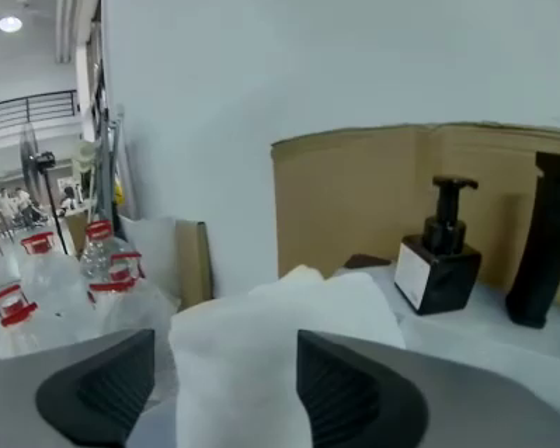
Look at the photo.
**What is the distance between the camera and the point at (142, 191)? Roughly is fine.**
114 cm

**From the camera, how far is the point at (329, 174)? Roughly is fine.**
39 cm

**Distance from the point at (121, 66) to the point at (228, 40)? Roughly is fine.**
120 cm

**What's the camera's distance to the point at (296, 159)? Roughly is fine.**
42 cm

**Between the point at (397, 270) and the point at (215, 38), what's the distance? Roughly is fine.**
68 cm

